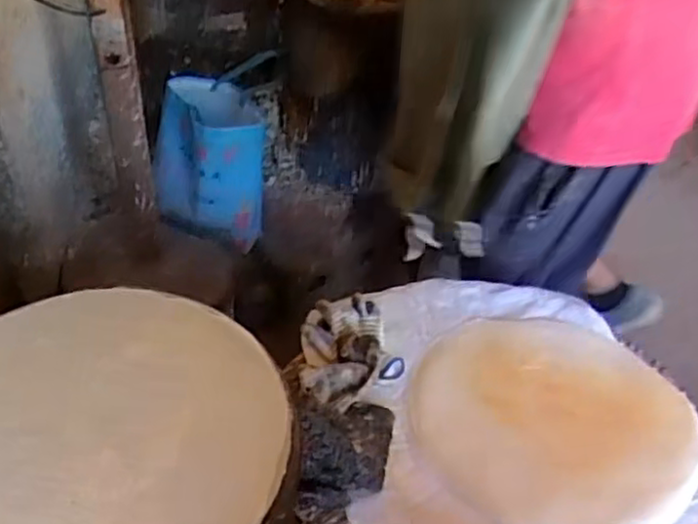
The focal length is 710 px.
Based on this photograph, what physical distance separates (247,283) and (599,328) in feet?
3.452

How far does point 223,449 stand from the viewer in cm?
66.1

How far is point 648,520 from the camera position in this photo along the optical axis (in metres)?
0.896

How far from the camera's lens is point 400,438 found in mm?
956

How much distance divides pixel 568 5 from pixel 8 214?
46.94 inches

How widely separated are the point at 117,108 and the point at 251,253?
0.586 metres

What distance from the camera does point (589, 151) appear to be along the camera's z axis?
1.182m

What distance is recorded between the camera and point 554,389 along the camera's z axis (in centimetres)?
105.0

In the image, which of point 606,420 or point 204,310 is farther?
point 606,420

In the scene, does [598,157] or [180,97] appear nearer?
[598,157]

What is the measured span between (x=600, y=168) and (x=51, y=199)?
1.229 m

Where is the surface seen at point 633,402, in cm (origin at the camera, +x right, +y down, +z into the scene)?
(40.0, 19.8, 103.2)

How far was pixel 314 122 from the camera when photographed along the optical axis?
5.888 ft

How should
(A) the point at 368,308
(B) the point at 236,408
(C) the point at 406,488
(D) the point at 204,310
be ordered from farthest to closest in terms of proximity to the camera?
(A) the point at 368,308, (C) the point at 406,488, (D) the point at 204,310, (B) the point at 236,408

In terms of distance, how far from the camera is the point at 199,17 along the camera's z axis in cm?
168.6

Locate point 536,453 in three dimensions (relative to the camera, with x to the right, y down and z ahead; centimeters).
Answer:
(24.6, 25.2, 95.4)

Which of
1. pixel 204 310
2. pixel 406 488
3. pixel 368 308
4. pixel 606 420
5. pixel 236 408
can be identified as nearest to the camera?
pixel 236 408

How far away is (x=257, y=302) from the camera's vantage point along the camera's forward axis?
2.006 metres

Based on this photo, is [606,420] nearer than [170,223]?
Yes

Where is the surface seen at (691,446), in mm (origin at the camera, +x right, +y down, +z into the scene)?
(452, 244, 971)

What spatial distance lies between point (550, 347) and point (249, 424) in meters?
0.598

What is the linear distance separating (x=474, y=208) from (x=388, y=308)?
0.286 metres

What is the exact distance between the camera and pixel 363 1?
5.661ft
